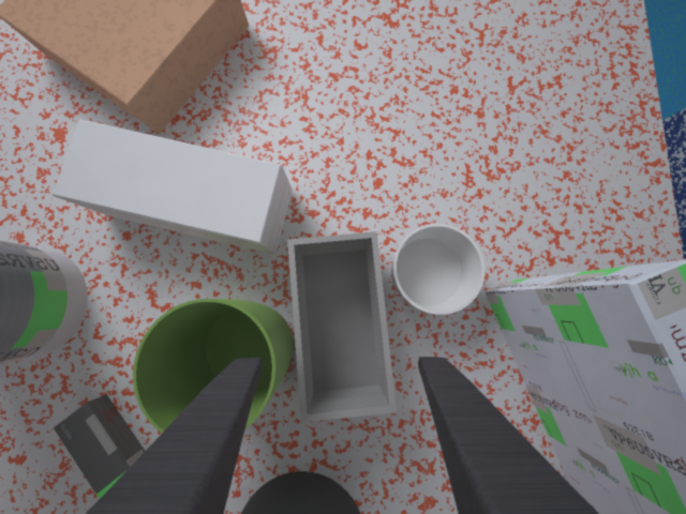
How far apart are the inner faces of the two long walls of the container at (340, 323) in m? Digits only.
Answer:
0.04
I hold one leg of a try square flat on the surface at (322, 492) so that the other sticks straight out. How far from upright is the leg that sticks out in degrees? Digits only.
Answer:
87
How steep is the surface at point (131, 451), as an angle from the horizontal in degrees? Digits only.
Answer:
90
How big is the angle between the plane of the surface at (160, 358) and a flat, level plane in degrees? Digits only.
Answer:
90
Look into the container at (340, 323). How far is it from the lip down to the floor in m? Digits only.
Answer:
0.04
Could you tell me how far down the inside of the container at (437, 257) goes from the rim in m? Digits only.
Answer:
0.02
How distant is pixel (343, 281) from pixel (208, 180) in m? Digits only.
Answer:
0.09
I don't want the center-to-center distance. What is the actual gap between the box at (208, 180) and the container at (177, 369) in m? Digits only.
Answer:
0.03
